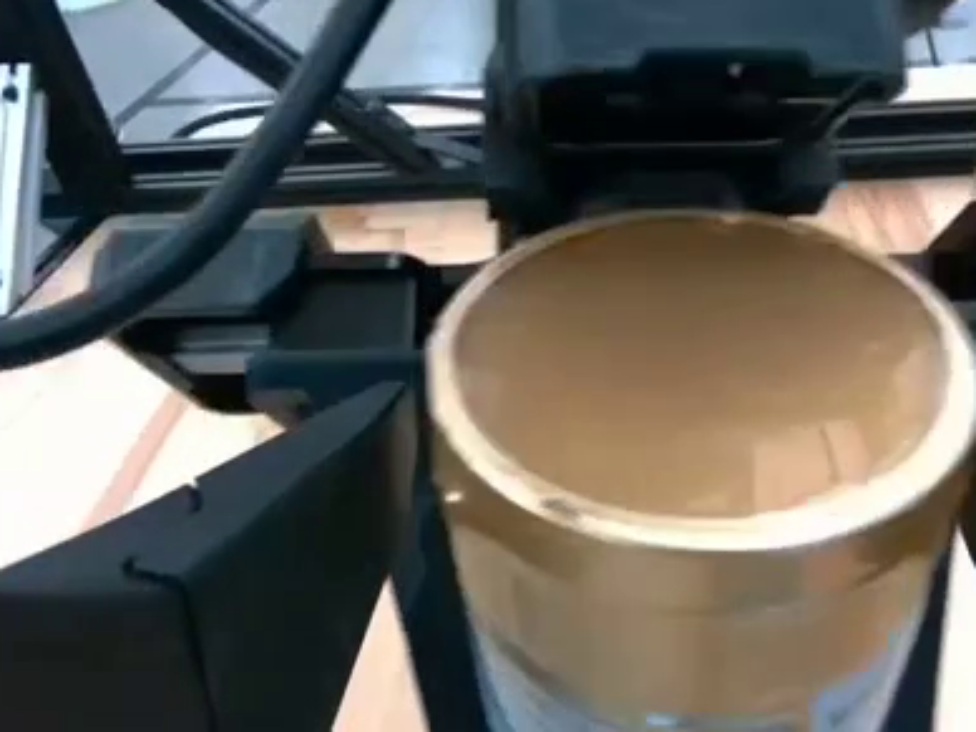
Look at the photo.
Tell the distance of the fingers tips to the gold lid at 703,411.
Close to 0.013 m.
